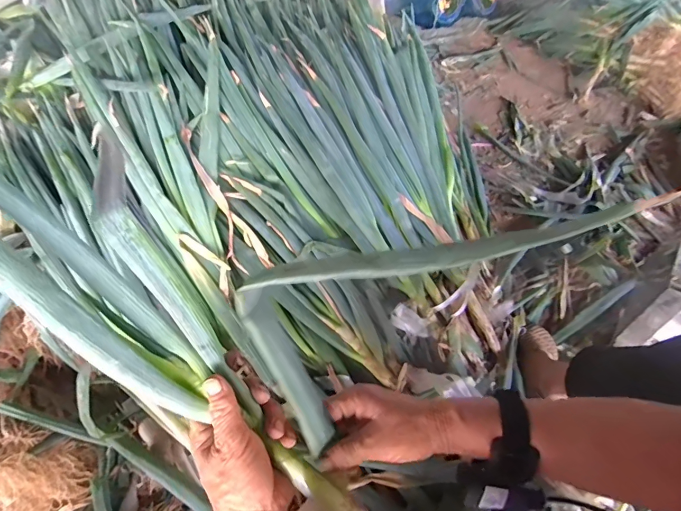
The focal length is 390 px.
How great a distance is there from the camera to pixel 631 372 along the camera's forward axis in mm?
692

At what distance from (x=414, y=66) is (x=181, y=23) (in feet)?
1.94

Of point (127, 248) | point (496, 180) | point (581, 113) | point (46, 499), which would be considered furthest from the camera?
point (581, 113)

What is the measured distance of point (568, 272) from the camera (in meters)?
1.21

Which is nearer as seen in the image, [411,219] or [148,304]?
[148,304]

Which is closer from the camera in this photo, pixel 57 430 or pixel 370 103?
pixel 57 430

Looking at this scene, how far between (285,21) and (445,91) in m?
1.46

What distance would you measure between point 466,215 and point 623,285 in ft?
1.56

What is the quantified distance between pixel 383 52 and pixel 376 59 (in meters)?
0.03

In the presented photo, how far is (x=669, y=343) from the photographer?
1.960 feet

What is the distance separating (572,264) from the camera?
1215 millimetres

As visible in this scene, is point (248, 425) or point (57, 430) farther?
point (57, 430)

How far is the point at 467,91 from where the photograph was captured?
224.3 cm

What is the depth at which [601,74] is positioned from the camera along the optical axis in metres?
2.32

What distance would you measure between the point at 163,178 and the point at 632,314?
120.1 cm

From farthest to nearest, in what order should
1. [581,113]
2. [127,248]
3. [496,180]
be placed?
[581,113], [496,180], [127,248]

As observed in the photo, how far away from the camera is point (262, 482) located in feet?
0.93

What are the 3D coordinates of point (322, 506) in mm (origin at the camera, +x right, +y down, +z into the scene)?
(-15, 201, 314)

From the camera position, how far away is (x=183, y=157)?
81.0cm

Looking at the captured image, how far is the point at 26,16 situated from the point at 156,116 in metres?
0.57

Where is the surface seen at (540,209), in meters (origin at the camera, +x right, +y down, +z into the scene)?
(0.748, -0.173, 1.495)

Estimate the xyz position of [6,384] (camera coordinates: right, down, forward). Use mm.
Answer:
(-661, 255, 754)

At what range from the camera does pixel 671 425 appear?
0.30 m
